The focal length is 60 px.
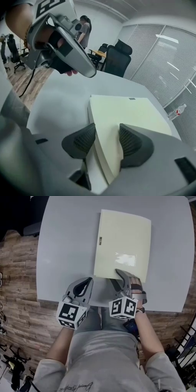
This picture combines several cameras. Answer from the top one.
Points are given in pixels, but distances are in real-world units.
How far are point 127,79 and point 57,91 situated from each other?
5.743ft

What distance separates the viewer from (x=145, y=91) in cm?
51.1

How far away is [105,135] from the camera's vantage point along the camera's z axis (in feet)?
0.304

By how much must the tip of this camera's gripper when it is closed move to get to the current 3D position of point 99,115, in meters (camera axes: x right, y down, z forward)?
(-0.009, -0.013, 0.011)

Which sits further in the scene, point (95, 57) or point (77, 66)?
point (95, 57)

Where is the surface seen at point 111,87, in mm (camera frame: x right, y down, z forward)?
(79, -58, 319)

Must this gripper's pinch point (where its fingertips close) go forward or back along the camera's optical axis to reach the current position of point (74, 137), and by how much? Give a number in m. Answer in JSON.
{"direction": "back", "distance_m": 0.052}

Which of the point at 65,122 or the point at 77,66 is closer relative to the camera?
the point at 77,66

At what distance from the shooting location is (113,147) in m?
0.079

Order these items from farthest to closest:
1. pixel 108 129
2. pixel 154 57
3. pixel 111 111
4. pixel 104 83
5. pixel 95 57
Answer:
1. pixel 95 57
2. pixel 154 57
3. pixel 104 83
4. pixel 111 111
5. pixel 108 129

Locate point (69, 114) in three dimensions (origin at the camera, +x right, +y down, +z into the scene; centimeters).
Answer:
(-8.4, 4.8, 16.2)

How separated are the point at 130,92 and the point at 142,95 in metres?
0.158

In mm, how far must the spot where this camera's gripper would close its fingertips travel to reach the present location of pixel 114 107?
55

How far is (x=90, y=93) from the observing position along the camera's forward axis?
0.791ft

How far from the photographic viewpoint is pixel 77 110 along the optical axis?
0.588ft

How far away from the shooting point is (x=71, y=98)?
0.655 ft

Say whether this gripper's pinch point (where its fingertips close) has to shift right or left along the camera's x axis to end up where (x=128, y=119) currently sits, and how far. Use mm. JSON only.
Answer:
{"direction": "right", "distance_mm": 57}

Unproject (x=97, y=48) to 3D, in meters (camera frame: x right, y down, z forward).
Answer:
(-0.100, -2.402, 2.332)

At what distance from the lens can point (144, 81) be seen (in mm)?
1033

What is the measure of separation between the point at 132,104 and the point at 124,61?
0.948m

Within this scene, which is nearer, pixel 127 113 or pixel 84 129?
pixel 84 129

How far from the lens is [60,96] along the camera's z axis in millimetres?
190

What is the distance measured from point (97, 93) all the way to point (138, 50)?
1866 mm

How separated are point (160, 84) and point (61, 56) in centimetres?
139.9

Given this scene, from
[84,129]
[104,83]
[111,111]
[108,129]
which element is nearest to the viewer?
[84,129]

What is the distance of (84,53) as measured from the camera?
87 millimetres

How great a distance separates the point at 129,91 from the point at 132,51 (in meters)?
1.795
